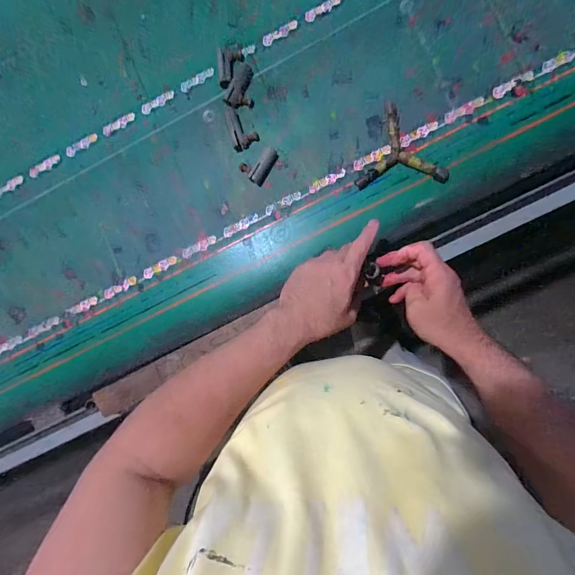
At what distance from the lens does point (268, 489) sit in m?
0.262

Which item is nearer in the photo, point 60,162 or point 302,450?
point 302,450

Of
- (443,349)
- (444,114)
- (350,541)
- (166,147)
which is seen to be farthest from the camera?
(166,147)

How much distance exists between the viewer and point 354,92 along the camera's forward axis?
21.74 inches

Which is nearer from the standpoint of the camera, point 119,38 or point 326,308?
point 326,308

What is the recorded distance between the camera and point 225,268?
0.577 meters

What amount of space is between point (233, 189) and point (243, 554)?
19.07 inches

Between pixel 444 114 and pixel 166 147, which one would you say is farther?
pixel 166 147

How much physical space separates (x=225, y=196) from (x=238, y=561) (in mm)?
485

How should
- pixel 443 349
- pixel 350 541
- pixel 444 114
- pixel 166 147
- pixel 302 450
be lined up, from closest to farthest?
pixel 350 541
pixel 302 450
pixel 443 349
pixel 444 114
pixel 166 147

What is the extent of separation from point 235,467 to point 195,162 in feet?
1.548

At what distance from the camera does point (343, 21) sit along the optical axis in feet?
1.832

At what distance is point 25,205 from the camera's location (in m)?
0.619

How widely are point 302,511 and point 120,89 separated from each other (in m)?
0.687

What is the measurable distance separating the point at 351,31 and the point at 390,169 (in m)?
0.234

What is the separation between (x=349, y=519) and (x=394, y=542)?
1.14 inches

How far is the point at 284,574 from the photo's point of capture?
199 mm

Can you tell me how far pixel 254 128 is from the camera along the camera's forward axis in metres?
0.564

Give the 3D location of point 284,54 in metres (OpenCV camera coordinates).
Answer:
(-0.004, -0.378, 0.570)

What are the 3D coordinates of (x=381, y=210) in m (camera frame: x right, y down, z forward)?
(0.145, -0.119, 0.540)

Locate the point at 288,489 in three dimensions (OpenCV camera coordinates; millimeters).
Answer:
(1, 148, 257)

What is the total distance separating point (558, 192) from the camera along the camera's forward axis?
0.516 metres

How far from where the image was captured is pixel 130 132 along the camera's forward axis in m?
0.593
